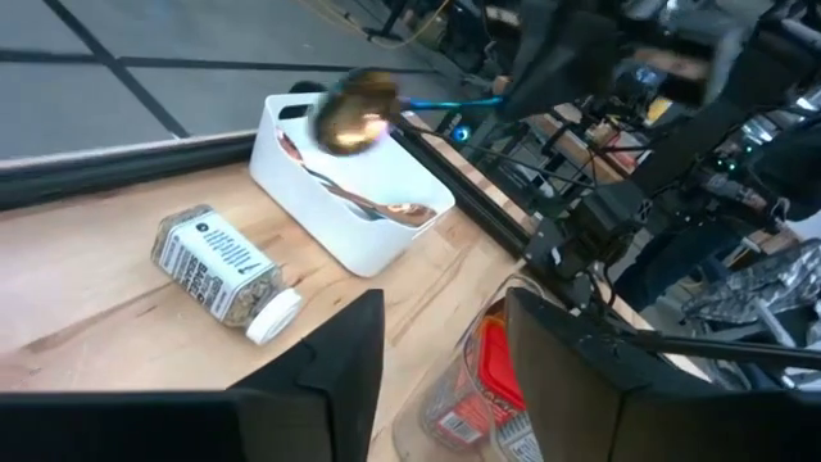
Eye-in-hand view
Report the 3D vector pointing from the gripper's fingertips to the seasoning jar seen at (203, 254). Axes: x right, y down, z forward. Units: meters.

(-0.154, -0.006, 0.174)

